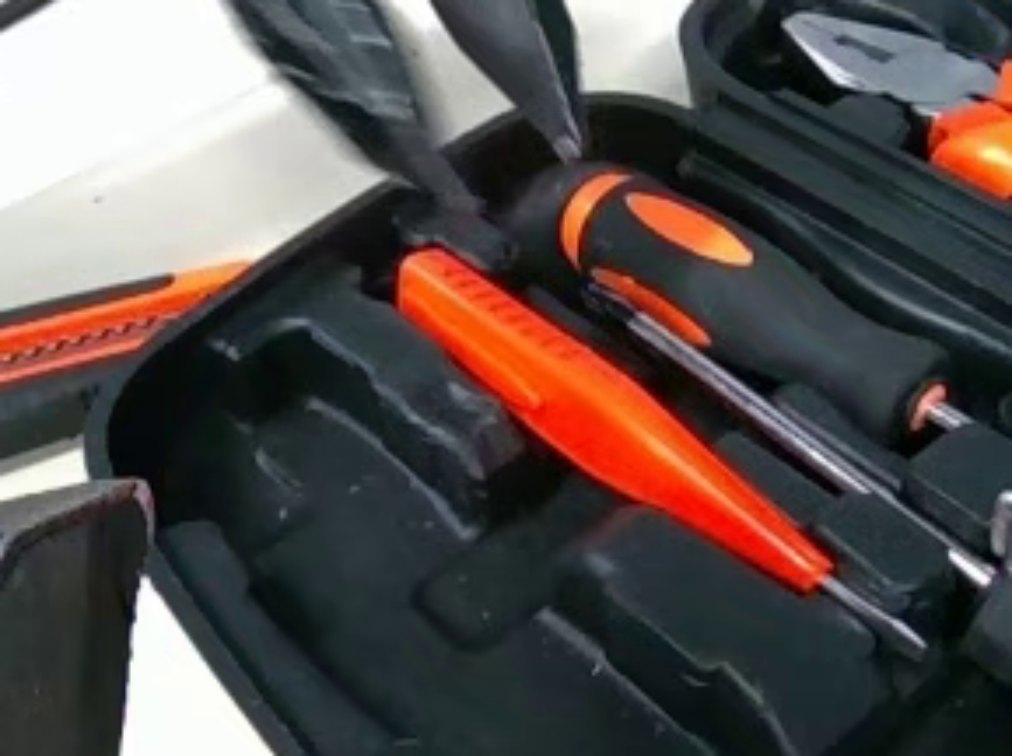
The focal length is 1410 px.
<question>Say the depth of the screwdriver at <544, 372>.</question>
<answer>Roughly 239 millimeters.</answer>
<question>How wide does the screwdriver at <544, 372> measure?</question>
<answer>Maybe 14 millimeters.</answer>
